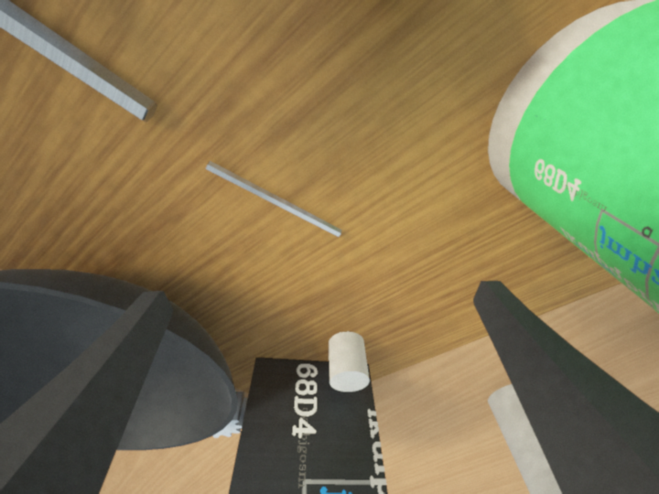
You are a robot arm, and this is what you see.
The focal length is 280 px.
Looking through the camera, the cap near x=348, y=362 is about 156 mm away.
The bowl near x=70, y=327 has a depth from the camera of 157 mm.
A string stretched from the cap near x=348, y=362 to pixel x=116, y=76 would measure 155 mm.
From the viewpoint, the box near x=307, y=434 is farther than pixel x=405, y=192 by approximately 36 mm.
The camera depth at pixel x=116, y=76 is 87 mm.
